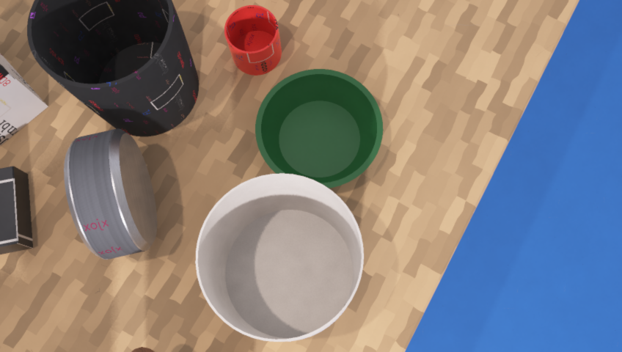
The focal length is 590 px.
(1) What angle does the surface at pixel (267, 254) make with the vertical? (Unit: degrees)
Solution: 90°
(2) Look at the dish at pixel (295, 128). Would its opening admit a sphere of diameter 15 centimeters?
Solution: no
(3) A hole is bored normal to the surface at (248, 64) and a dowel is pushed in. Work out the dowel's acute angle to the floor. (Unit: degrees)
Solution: 0°
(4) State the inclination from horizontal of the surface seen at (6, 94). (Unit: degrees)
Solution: 90°
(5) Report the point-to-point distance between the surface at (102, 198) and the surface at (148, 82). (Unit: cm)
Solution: 8 centimeters
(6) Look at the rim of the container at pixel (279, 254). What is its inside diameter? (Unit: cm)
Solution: 9 centimeters
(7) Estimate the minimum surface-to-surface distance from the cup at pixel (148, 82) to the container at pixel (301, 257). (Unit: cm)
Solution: 9 centimeters
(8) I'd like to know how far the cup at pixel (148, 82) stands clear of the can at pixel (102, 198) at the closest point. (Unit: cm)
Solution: 1 centimeter
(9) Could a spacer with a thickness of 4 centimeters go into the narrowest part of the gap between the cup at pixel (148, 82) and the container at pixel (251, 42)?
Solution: no
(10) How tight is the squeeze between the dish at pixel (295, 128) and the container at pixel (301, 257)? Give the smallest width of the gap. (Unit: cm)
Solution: 1 centimeter
